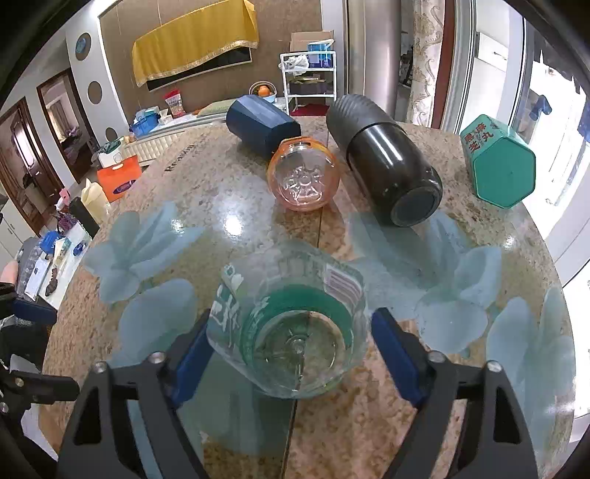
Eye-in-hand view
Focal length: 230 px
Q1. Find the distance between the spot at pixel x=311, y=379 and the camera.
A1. Around 13 centimeters.

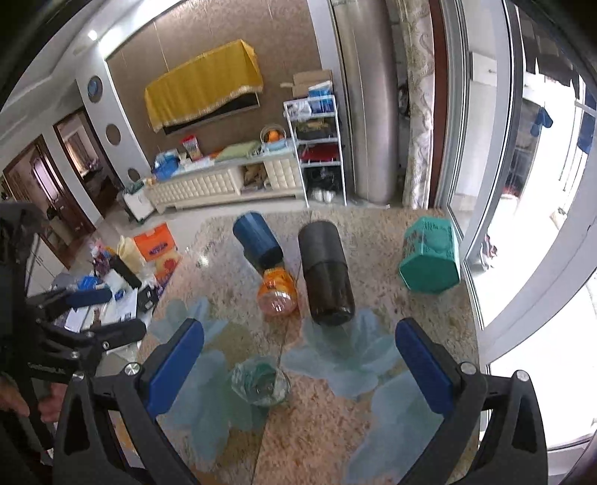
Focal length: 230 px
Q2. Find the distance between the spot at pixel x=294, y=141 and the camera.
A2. Around 143 centimeters.

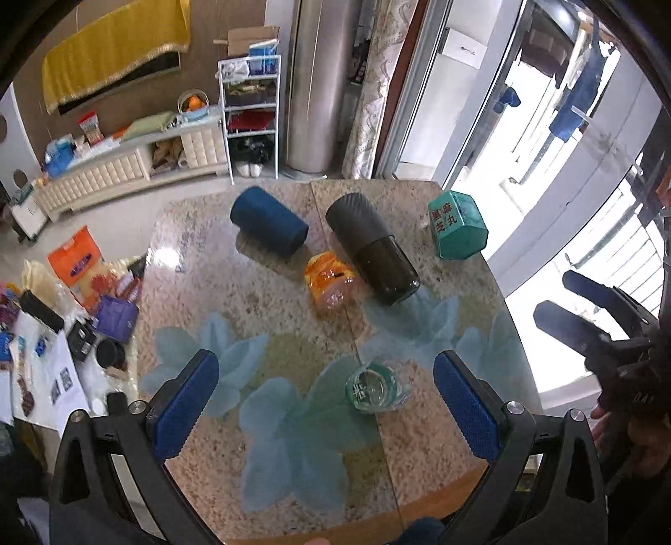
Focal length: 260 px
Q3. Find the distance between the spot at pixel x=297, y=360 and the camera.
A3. Around 33 centimeters.

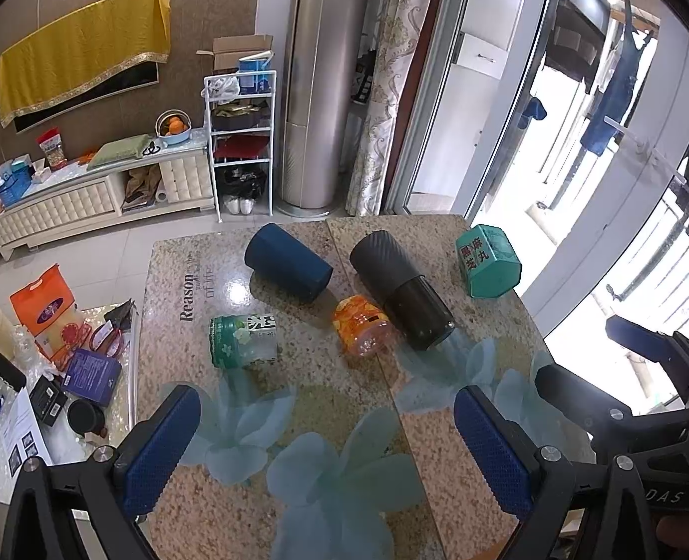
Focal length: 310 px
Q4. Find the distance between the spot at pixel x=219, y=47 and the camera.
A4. Around 117 centimeters.

